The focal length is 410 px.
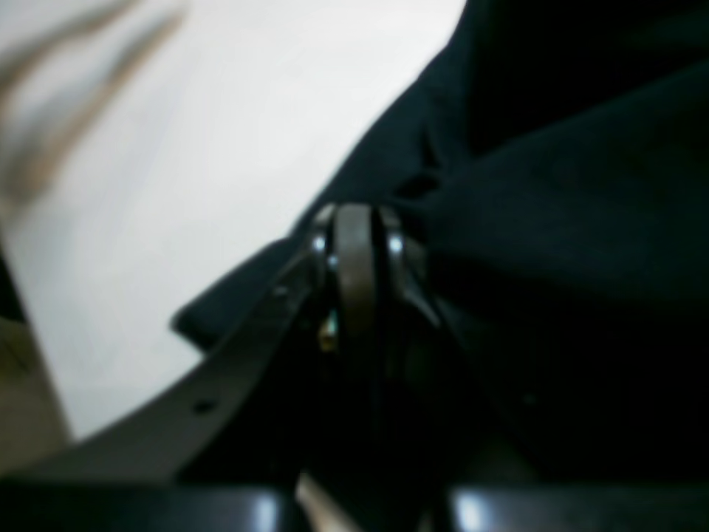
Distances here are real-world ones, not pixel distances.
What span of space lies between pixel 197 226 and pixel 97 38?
16.7 centimetres

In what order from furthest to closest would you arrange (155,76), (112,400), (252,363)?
(155,76) → (112,400) → (252,363)

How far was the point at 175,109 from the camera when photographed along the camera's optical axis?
219 mm

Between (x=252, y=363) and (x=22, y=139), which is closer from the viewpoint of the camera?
(x=252, y=363)

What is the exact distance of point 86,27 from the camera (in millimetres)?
264

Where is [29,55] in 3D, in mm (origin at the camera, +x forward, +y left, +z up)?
(267, 209, 136)

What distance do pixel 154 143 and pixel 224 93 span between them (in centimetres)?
4.5

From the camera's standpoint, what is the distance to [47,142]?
0.763ft

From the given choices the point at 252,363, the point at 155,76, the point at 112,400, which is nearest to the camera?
the point at 252,363

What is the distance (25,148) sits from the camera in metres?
0.235

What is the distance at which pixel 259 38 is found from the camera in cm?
22.4

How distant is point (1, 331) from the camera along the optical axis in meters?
1.157

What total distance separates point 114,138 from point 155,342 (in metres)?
0.119

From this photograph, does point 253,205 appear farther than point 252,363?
Yes

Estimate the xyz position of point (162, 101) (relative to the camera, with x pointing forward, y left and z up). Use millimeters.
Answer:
(223, 103, 89)

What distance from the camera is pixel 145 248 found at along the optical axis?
0.191m

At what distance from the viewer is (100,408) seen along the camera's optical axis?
0.168 metres

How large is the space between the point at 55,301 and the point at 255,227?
0.100 metres

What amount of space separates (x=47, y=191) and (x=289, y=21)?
158 mm

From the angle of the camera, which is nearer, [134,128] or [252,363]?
[252,363]

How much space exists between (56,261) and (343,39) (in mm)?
180

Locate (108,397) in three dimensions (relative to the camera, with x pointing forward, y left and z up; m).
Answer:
(0.169, 0.100, -0.054)

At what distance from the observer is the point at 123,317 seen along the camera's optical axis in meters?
0.182
